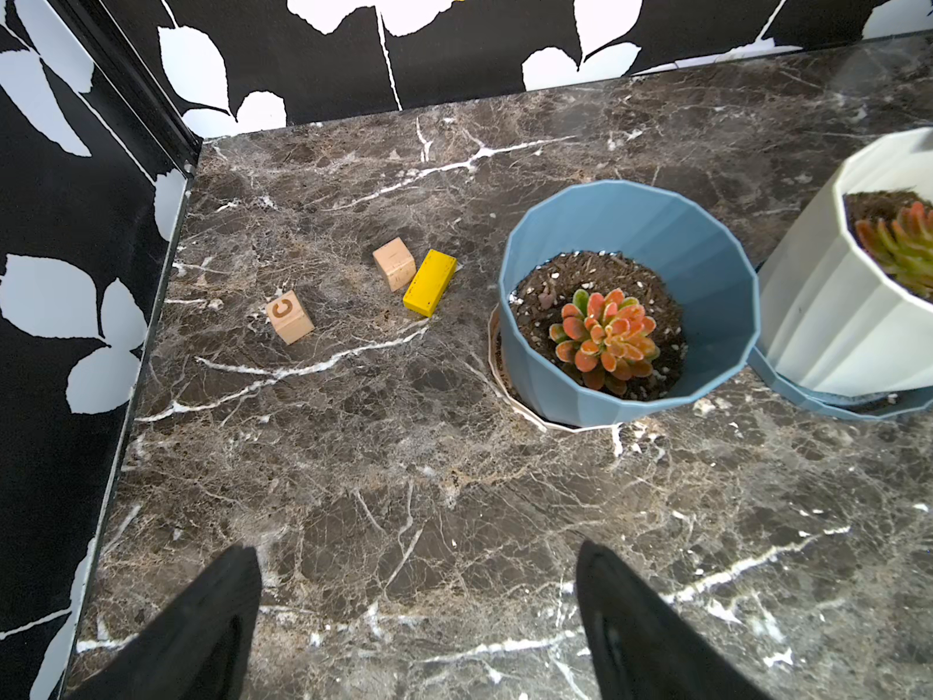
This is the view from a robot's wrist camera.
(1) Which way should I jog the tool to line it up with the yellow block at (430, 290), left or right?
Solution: right
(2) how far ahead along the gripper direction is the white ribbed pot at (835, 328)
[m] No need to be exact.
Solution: 0.15 meters
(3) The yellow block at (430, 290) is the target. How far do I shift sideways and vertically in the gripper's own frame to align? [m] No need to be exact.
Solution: right 0.01 meters, down 0.04 meters
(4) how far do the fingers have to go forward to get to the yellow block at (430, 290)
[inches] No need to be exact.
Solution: 11 inches
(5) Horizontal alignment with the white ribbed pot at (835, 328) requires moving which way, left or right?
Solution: right
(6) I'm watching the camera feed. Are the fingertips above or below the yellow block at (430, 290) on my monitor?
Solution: below
